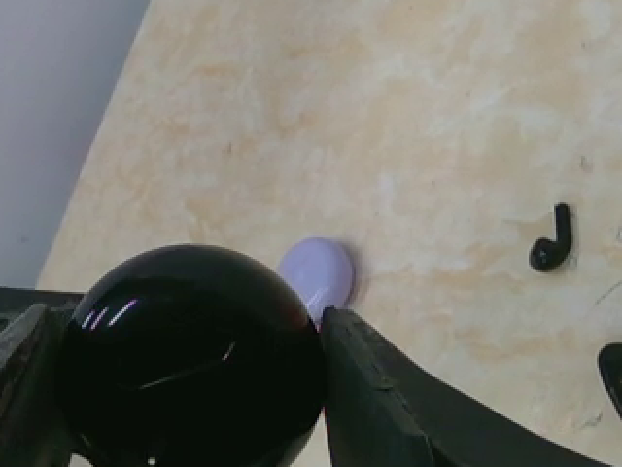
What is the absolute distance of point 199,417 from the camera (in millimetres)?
130

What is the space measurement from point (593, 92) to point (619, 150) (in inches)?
1.36

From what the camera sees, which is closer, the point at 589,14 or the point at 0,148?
the point at 589,14

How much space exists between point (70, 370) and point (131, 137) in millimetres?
552

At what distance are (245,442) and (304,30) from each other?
0.440 metres

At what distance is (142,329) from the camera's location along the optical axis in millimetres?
127

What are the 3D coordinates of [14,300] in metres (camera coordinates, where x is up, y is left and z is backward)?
(-0.017, 0.075, -0.187)

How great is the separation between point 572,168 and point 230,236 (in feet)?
0.770

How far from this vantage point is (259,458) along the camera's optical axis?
5.26 inches

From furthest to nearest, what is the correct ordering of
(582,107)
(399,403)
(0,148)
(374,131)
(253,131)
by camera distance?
(0,148) → (253,131) → (374,131) → (582,107) → (399,403)

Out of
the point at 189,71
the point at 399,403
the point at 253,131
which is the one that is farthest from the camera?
the point at 189,71

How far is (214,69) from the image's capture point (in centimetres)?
59.6

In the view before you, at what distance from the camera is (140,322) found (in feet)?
0.416

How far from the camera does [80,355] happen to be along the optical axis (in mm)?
128

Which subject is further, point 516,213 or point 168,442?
point 516,213

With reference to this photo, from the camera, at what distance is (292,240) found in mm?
474

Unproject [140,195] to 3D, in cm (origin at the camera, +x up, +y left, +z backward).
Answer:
(3.1, 13.9, -61.2)

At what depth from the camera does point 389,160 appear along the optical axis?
0.441m

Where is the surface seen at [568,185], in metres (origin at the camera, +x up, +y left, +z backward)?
(0.022, -0.116, -0.362)

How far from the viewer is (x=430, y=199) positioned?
1.351ft

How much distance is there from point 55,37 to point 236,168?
313 mm

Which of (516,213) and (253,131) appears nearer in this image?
(516,213)

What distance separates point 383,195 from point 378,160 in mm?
24
